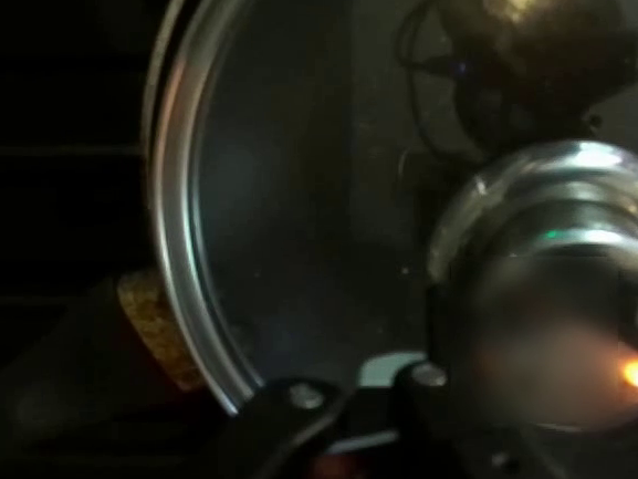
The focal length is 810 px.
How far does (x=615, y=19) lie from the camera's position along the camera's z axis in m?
0.167

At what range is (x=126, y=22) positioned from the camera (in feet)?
0.977

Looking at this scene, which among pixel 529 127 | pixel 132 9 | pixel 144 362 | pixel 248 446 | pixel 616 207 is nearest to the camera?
pixel 248 446

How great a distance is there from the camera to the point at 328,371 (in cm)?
21.9

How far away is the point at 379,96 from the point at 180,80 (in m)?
0.044

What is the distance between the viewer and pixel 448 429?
0.345 ft

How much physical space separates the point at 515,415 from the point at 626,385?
22mm

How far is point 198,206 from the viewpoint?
200mm

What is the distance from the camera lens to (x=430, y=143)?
187mm

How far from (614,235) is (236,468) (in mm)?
81

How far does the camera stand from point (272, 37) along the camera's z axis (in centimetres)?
18.1

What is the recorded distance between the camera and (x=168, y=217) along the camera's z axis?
0.199 m

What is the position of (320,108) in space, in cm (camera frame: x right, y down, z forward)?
(0.0, -3.0, 18.7)

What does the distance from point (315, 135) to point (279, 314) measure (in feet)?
0.163

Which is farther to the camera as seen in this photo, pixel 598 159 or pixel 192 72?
pixel 192 72

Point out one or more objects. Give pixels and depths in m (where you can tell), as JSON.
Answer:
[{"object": "round glass lid", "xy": [302, 187]}, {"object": "shiny knob", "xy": [579, 187], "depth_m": 0.155}]

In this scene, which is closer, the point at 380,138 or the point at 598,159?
the point at 598,159

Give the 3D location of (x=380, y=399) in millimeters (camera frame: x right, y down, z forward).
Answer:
(10, 25, 128)
